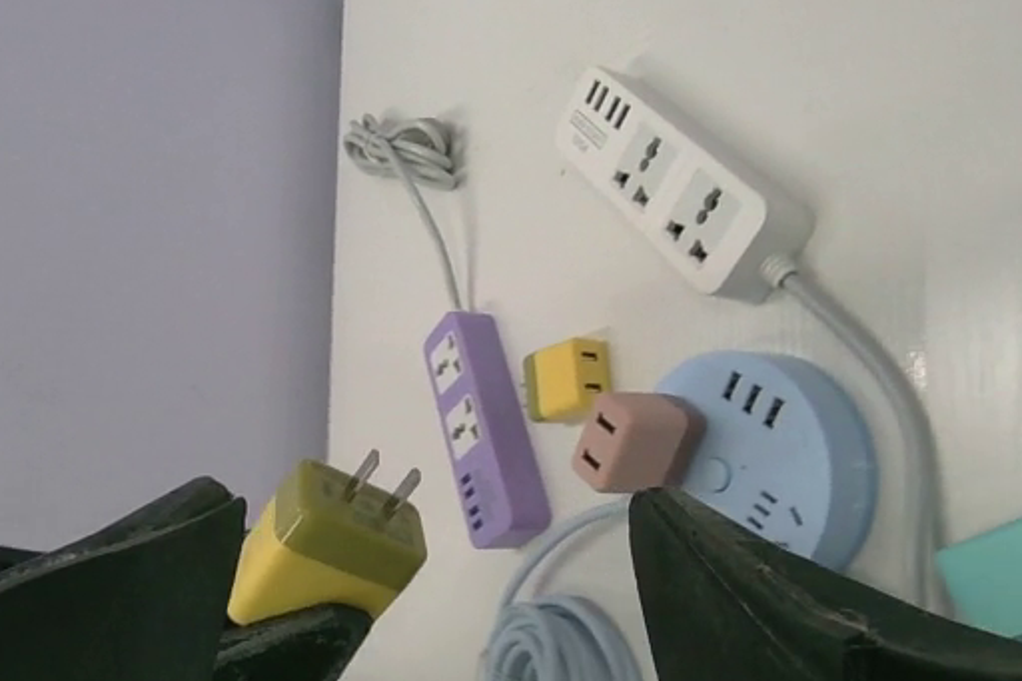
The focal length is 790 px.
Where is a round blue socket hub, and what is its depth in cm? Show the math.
Pixel: (785, 462)
Endpoints: (657, 386), (875, 494)
Size in pixels = √((875 - 657)² + (494 - 386)²) = 243 px
Actual size ≈ 10.2 cm
Distance = focal length × actual size / size in pixels = 790 × 10.2 / 243 = 33.2 cm
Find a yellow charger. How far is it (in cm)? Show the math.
Pixel: (334, 538)
Endpoints: (323, 463), (328, 601)
Size in pixels = √((328 - 323)² + (601 - 463)²) = 138 px
Actual size ≈ 3.7 cm
Distance = focal length × actual size / size in pixels = 790 × 3.7 / 138 = 21.2 cm
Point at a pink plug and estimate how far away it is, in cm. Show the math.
Pixel: (639, 438)
Endpoints: (585, 423), (687, 464)
Size in pixels = √((687 - 585)² + (464 - 423)²) = 110 px
Actual size ≈ 4.9 cm
Distance = focal length × actual size / size in pixels = 790 × 4.9 / 110 = 35.2 cm
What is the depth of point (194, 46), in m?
0.79
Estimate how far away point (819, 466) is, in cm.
29.3
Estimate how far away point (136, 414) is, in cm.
74.8
